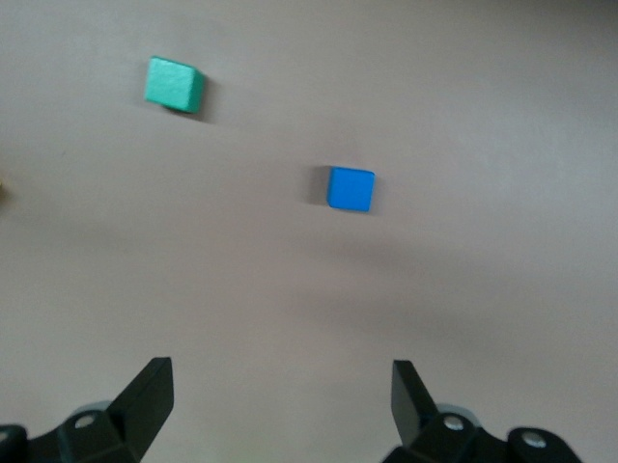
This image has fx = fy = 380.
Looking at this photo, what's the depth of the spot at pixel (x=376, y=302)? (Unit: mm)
546 millimeters, roughly.
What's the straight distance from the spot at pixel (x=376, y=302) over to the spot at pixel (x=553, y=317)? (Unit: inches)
Roughly 11.1 inches in a straight line.
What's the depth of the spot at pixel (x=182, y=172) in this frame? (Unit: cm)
I'd say 48.6 centimeters.
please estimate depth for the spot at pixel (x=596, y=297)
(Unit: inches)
The depth is 22.3 inches.
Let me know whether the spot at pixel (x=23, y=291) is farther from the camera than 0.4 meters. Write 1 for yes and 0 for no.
1
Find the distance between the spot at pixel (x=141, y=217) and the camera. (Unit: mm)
Somewhere near 497 millimeters.
